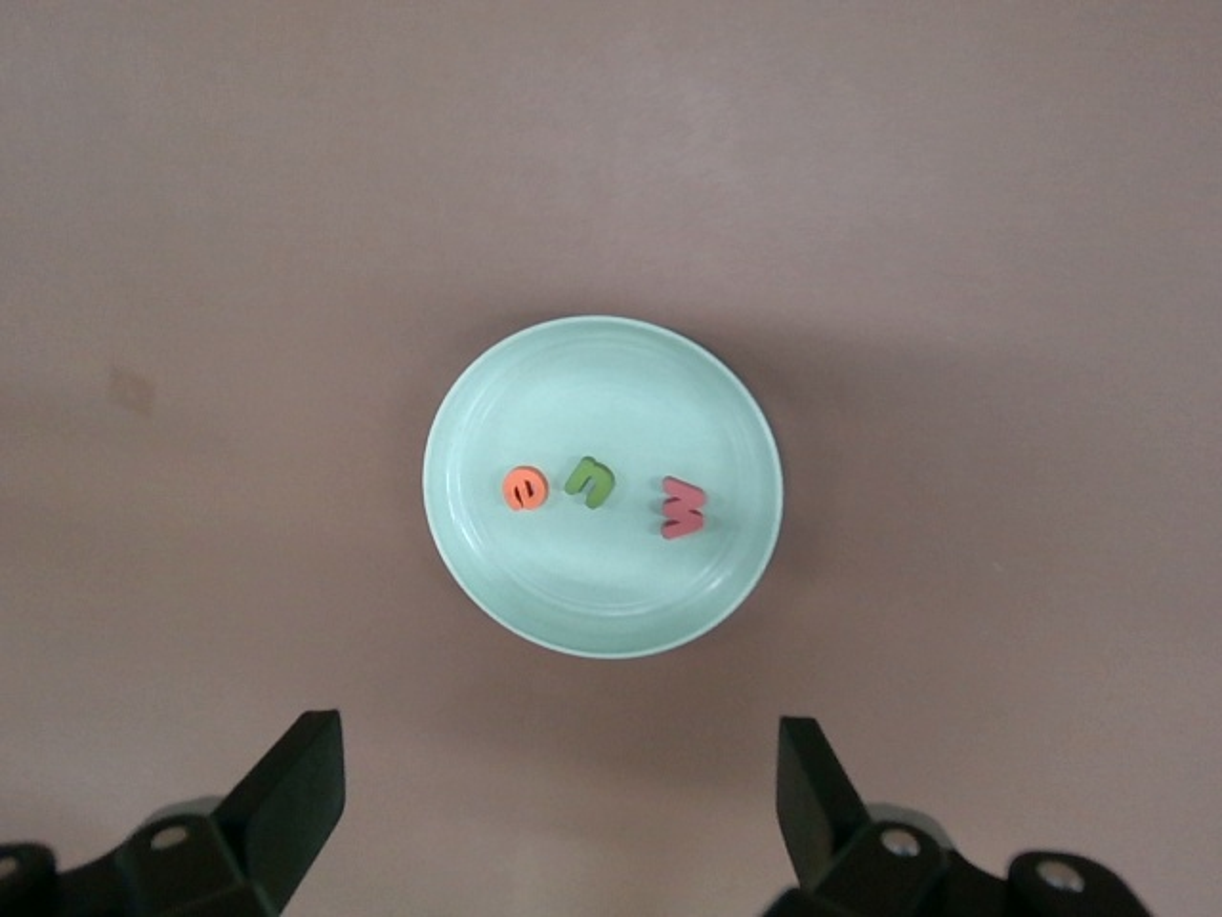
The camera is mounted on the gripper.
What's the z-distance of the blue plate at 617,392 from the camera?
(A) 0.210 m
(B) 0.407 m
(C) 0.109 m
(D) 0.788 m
B
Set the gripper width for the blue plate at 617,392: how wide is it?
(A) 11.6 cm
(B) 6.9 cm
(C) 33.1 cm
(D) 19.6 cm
D
